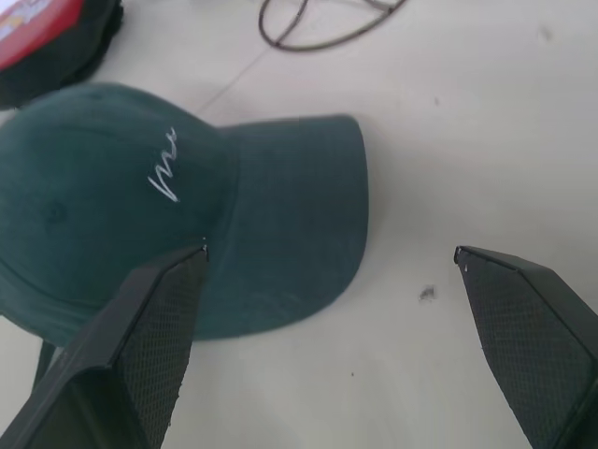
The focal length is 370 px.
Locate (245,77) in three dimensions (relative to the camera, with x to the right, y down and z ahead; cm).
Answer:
(-5.3, -14.4, 35.3)

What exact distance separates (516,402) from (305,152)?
0.180 m

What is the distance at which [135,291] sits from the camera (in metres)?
0.068

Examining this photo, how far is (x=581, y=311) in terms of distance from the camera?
0.066 meters

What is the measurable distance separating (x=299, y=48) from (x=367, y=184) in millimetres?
190

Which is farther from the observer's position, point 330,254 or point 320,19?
point 320,19

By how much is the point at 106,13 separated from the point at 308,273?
45.8cm

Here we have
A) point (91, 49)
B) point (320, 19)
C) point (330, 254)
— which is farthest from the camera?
point (91, 49)

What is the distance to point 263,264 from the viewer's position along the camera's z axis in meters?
0.206

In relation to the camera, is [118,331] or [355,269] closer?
[118,331]

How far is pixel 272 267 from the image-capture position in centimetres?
20.6

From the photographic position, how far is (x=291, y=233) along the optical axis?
21.0 cm

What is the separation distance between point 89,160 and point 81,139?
1.0cm

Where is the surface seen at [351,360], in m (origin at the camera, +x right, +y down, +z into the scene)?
(0.026, 0.069, 0.188)

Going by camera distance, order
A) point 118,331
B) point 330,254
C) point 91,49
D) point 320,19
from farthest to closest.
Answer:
point 91,49, point 320,19, point 330,254, point 118,331

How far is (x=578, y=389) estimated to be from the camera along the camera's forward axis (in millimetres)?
60

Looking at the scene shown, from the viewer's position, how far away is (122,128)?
17.2cm

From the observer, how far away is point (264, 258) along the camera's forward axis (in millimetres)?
207

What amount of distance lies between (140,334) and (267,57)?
0.344 metres

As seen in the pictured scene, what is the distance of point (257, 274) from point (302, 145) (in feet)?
0.285

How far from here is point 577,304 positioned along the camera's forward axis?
0.068 metres

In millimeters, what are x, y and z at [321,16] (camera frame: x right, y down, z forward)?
(21, -203, 353)

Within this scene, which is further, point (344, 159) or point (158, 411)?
point (344, 159)
